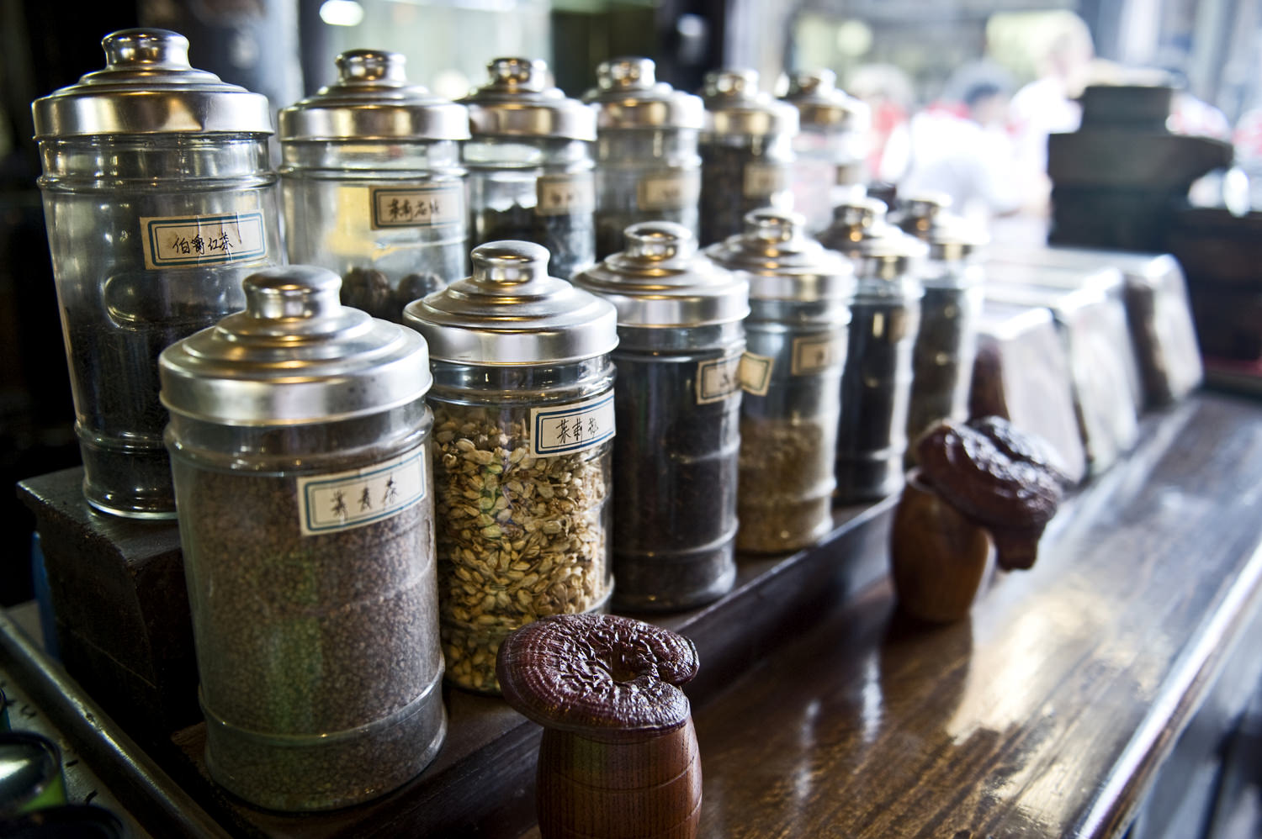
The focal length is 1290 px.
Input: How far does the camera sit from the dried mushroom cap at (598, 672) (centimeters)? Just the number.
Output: 62.1
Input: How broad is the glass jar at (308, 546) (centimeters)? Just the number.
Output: 11.4
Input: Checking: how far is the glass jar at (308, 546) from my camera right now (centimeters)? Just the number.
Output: 58.2
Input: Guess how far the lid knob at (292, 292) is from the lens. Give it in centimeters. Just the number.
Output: 56.4
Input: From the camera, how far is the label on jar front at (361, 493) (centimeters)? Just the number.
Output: 58.4
